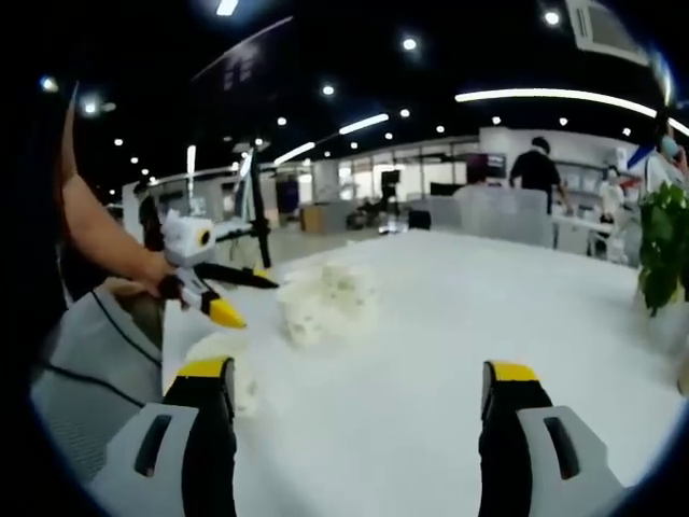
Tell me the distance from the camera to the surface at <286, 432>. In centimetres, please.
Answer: 17.4
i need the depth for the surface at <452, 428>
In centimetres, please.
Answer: 16.5
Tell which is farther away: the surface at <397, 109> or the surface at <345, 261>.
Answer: surface at <397, 109>
